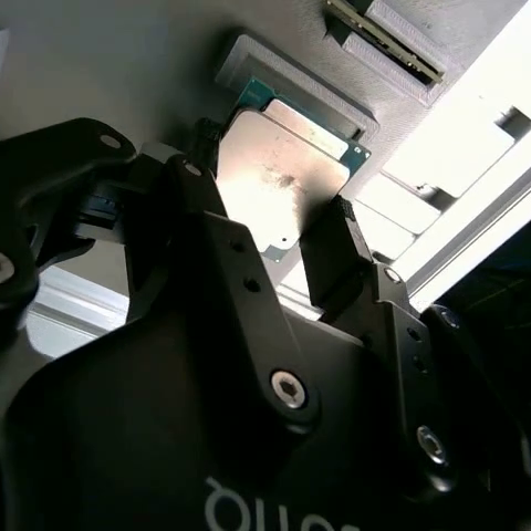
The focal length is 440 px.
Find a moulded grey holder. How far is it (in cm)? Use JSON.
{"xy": [250, 60], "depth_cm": 14.0}
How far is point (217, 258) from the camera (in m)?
0.09
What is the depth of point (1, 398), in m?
0.06
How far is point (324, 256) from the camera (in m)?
0.15
